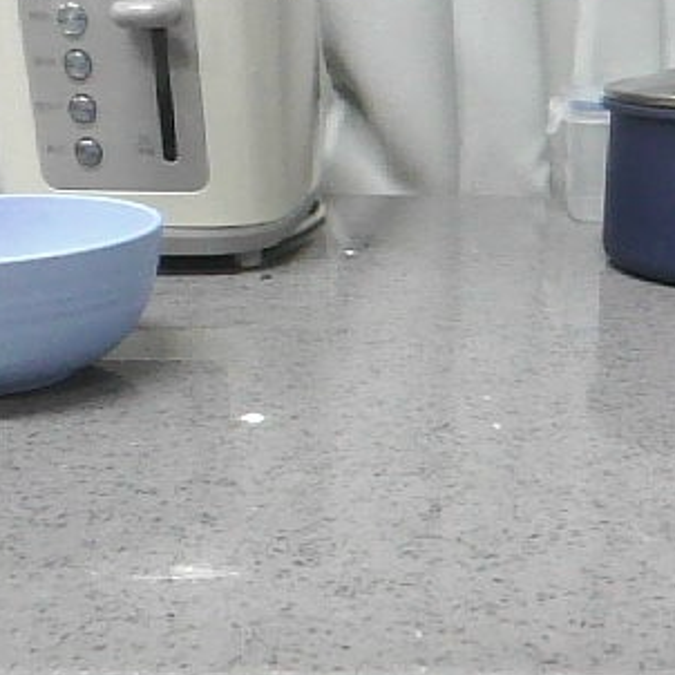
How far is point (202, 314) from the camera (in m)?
0.585
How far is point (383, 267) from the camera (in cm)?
89.1
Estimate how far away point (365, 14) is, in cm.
81.6
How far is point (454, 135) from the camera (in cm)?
84.9
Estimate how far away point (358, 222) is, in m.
0.912
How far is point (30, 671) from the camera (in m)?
0.245
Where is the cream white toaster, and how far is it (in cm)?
(191, 94), 54.4 cm
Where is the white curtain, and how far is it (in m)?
(434, 79), 0.838 m
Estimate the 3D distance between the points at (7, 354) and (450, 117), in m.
0.545
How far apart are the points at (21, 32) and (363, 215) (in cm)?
39.5
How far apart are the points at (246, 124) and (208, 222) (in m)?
0.053
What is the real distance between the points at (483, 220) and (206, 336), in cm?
31.6
